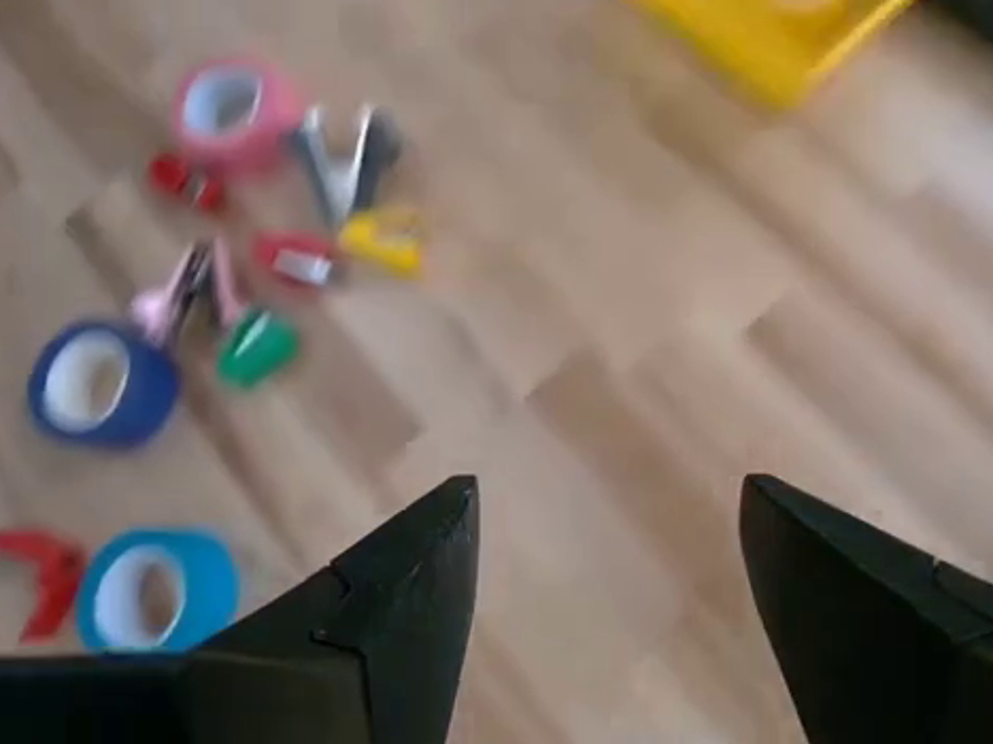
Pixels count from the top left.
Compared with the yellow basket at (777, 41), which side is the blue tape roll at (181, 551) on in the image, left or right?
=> Left.
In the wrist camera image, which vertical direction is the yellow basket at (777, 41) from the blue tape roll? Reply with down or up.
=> Up.
